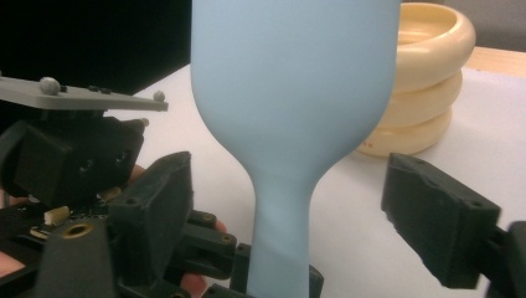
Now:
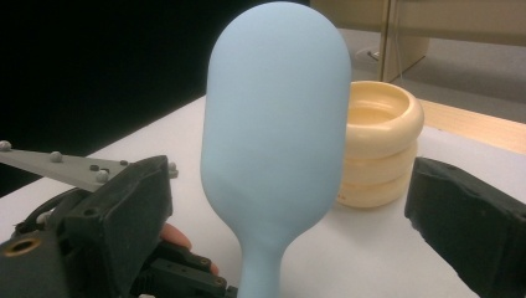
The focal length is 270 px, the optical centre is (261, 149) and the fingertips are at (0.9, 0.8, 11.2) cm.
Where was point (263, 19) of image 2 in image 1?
out of view
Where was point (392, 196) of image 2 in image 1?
[429, 141]
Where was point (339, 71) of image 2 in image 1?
out of view
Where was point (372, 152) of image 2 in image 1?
[409, 82]
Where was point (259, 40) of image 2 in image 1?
out of view
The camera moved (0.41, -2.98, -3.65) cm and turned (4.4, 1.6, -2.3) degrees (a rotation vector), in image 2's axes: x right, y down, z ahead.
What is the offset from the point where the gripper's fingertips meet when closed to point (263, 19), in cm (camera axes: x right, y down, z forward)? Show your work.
Same point in image 1: out of view, so can't triangulate
Depth by eye ≈ 12.4 cm
Right of the camera = (x − centre x) × depth / focal length = (263 − 261) × 12.4 / 270 = 0.1 cm
Down from the camera = (y − centre y) × depth / focal length = (19 − 149) × 12.4 / 270 = -6.0 cm
From the fingertips = (right, down, depth) − fingertips = (0.1, -6.0, 12.4) − (0.9, 0.8, 11.2) = (-0.8, -6.8, 1.2) cm
Between the fingers? no
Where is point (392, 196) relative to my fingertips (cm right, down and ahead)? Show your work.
Same point in image 1: (429, 141)
Lens distortion: small
Without the rotation = (429, 141) rotated by (-4.4, -1.6, 2.3) degrees = (419, 168)
Shift in y = 168 − 196 = -28 px
Pixels from centre = 168 − 149 = 19 px
Depth = (focal length × move down − pixels from centre × move ahead) / shift = (270 × (-2.98) − 19 × (-3.65)) / (-28) = (-804.6 − (-69.35)) / (-28) = -735.25 / (-28) = 26.3 cm
Right of the camera = (x − centre x) × depth / focal length = (392 − 261) × 26.3 / 270 = 12.8 cm
Down from the camera = (y − centre y) × depth / focal length = (196 − 149) × 26.3 / 270 = 4.6 cm
From the fingertips = (right, down, depth) − fingertips = (12.8, 4.6, 26.3) − (0.9, 0.8, 11.2) = (11.9, 3.8, 15.1) cm
Between the fingers? no
